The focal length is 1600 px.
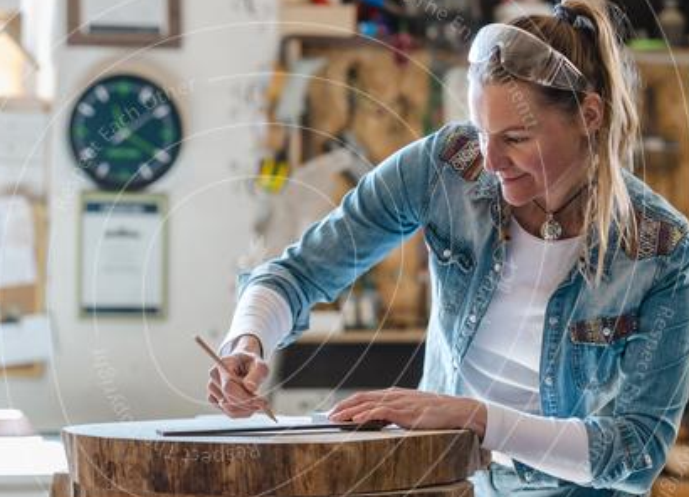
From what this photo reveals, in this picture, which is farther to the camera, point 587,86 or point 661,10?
point 661,10

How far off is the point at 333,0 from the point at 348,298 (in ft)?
2.36

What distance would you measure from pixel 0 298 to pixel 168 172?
0.51 metres

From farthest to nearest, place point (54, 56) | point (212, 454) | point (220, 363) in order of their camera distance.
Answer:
point (54, 56) → point (220, 363) → point (212, 454)

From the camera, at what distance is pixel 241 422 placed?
1.89m

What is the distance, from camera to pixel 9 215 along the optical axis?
3.75m

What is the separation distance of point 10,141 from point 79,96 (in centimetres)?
20

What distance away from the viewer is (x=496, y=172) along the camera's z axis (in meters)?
1.95

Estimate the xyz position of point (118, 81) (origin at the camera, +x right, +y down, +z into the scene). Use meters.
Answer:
(-0.53, -0.39, 3.75)

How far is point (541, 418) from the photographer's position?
5.98 ft

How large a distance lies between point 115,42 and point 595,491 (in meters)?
2.01

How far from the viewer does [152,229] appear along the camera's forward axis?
151 inches

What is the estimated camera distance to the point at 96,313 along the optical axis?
3.73 metres

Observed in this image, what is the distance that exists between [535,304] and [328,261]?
27 centimetres

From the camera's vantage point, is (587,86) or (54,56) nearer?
(587,86)

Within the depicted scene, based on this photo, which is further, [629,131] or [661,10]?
[661,10]

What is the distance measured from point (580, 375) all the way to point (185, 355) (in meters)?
1.81

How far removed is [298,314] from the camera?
212cm

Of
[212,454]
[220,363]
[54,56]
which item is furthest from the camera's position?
[54,56]

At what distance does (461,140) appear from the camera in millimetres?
2071

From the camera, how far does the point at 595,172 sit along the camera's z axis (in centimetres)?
201

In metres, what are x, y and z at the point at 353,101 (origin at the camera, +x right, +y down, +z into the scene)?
(0.02, -0.36, 3.92)

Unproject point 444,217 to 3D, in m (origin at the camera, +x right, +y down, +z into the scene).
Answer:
(0.13, -0.04, 2.08)
